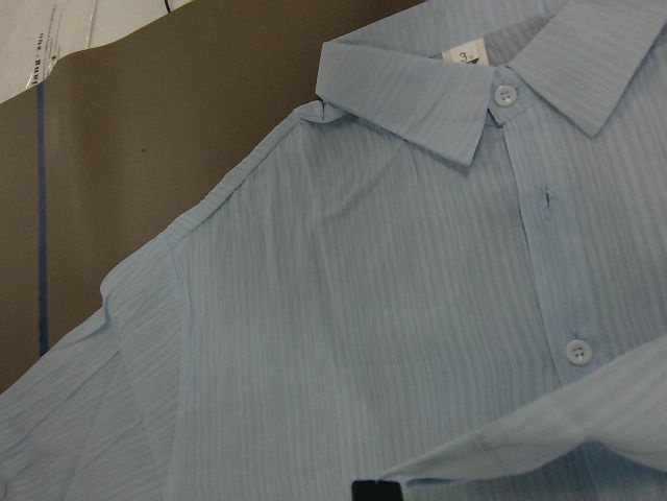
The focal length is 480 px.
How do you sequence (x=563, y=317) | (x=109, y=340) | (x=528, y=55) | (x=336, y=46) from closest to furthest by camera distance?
(x=563, y=317), (x=528, y=55), (x=336, y=46), (x=109, y=340)

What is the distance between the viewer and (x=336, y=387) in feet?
0.955

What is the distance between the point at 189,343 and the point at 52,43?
52.6 centimetres

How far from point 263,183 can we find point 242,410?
0.155 meters

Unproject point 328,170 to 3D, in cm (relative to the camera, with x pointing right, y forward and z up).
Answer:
(-0.4, 32.3, 5.2)

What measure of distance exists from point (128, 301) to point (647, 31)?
0.379 m

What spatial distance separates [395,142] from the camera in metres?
0.307

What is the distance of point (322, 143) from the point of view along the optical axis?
1.076ft

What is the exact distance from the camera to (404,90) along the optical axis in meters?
0.308

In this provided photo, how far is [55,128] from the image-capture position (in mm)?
444

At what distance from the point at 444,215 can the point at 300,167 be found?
107 millimetres

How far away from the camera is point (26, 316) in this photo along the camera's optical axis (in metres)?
0.416

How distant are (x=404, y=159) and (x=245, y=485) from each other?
0.749ft

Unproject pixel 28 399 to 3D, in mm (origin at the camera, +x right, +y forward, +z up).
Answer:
(-251, 394, -123)

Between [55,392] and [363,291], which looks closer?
[363,291]

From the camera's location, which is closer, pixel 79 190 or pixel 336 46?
pixel 336 46

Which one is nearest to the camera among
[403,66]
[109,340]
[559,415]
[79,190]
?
[559,415]

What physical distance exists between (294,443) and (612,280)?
20.1 cm

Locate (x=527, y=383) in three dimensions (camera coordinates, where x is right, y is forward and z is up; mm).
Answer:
(100, 250, -70)

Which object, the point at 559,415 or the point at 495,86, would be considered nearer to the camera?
the point at 559,415

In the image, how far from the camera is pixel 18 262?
433 mm

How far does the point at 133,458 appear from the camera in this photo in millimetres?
344

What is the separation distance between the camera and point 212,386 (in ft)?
1.078
